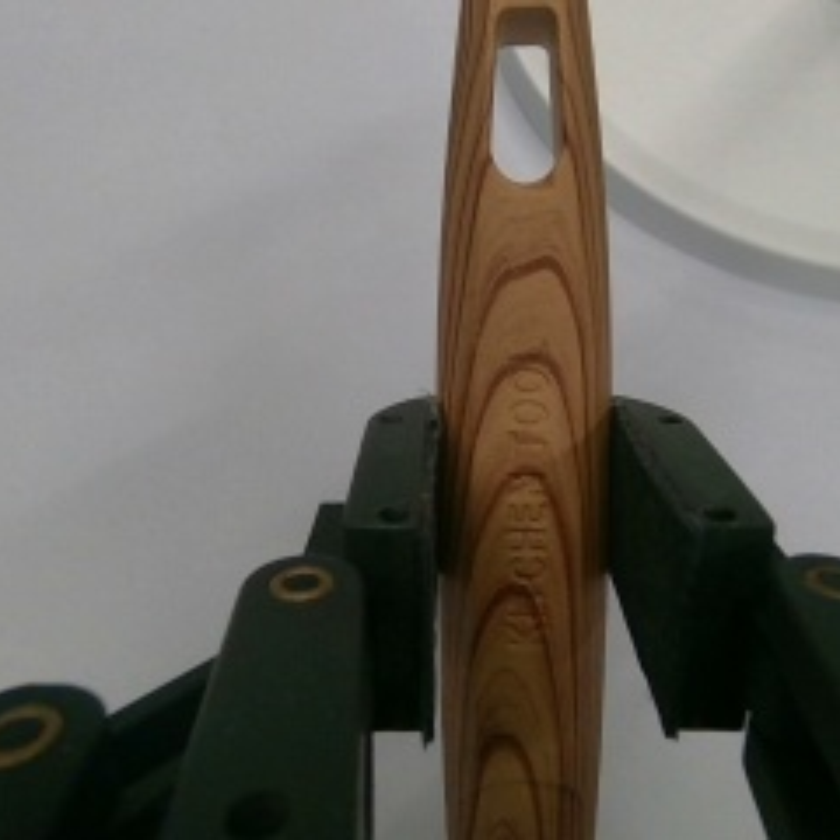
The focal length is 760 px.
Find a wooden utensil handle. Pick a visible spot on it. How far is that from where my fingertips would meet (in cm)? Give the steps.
Where the fingertips would meet: pixel (509, 470), depth: about 11.4 cm
Wooden utensil handle: pixel (519, 404), depth: about 9.4 cm
Ahead = object depth - fingertip depth = 9.4 - 11.4 = -2.0 cm
Right of the fingertips: about 0.0 cm
Down from the fingertips: about -0.9 cm
Straight-line distance = sqrt(ahead^2 + right^2 + down^2) = sqrt((-2.0)^2 + 0.0^2 + (-0.9)^2) = 2.2 cm
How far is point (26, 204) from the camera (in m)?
0.202
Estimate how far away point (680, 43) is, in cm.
21.6
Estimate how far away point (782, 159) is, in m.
0.201
